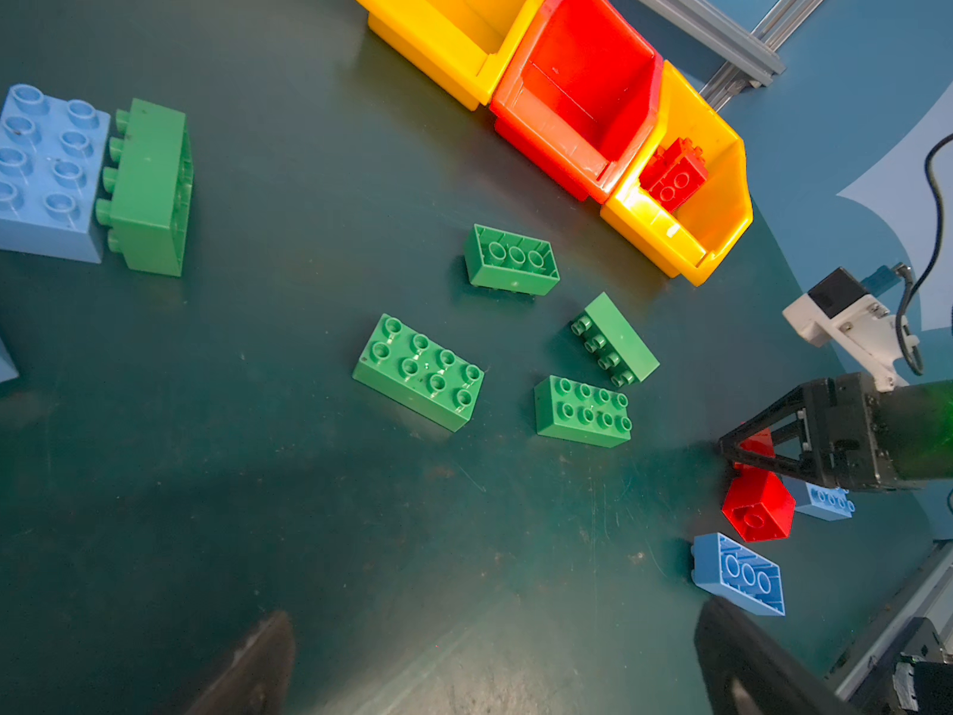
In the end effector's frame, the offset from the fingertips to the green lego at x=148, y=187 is 14 cm left, 8 cm up and 12 cm forward.
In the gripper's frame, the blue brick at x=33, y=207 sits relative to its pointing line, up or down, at 8 cm up.
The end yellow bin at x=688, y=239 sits 37 cm from the gripper's fingertips.
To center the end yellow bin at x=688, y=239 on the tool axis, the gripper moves 19 cm right and 4 cm up.
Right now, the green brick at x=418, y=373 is 13 cm from the gripper tips.
